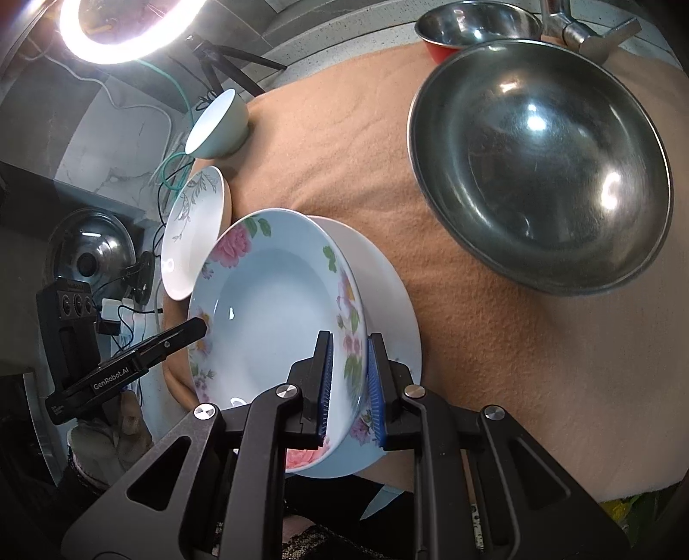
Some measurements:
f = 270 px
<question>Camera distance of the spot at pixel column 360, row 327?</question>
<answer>0.110 meters</answer>
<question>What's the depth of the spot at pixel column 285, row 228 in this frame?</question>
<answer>0.160 meters</answer>
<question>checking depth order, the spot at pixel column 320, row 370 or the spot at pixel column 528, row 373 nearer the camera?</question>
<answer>the spot at pixel column 320, row 370</answer>
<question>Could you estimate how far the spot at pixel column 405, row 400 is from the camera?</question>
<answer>0.074 meters</answer>
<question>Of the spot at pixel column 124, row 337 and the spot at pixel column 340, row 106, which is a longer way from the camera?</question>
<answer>the spot at pixel column 124, row 337</answer>
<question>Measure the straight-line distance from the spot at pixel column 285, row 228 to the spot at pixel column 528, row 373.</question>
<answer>0.170 meters</answer>
